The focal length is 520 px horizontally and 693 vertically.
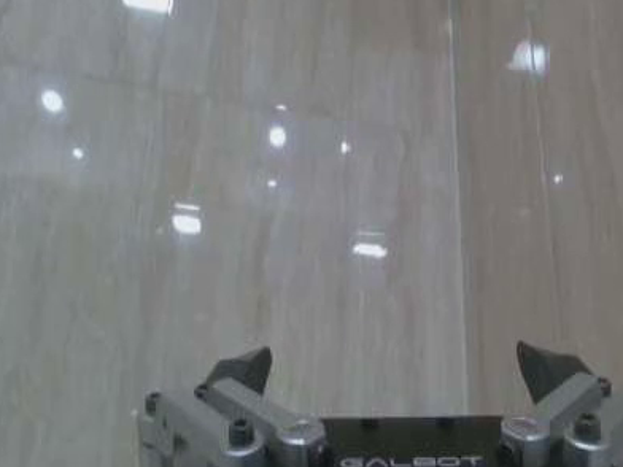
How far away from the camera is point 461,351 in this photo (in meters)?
0.730

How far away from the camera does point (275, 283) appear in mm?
741

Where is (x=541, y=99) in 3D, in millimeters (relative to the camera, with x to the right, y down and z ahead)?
(273, -120, 580)

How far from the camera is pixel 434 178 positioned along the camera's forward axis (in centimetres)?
81.3

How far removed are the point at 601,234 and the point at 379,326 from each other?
1.130ft

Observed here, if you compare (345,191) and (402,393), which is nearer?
(402,393)

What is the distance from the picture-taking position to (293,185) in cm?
78.7

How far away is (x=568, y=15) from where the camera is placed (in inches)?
20.71

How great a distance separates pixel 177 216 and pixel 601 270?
0.550m

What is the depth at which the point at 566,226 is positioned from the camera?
0.516 m

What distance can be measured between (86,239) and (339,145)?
370 millimetres

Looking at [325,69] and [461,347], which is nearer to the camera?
[461,347]

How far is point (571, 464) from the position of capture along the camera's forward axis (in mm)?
111

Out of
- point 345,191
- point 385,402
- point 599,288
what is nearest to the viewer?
point 599,288

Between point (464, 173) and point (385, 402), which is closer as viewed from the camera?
point (385, 402)

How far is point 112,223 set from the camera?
2.441 feet

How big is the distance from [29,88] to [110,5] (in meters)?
0.151

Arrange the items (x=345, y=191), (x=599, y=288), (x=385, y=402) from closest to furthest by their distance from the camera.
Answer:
(x=599, y=288), (x=385, y=402), (x=345, y=191)

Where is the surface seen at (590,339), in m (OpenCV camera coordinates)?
(0.266, 0.076, 0.464)

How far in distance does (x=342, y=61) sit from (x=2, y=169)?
0.503 metres

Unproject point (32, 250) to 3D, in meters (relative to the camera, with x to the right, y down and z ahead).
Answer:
(-0.361, 0.015, 0.722)

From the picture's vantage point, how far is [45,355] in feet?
2.253

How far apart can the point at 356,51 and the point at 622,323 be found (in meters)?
0.565
